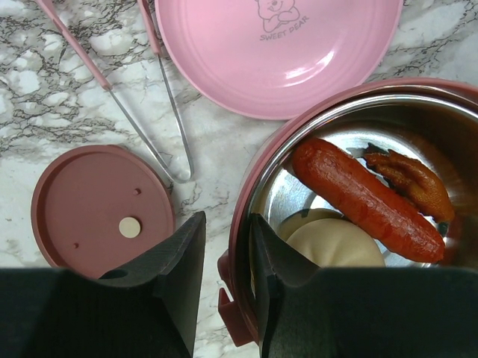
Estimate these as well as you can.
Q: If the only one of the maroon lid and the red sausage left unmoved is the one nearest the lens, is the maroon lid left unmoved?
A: no
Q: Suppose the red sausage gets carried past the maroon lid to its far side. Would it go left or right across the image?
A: left
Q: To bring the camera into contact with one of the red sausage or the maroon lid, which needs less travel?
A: the red sausage
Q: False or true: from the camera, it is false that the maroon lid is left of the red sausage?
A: false
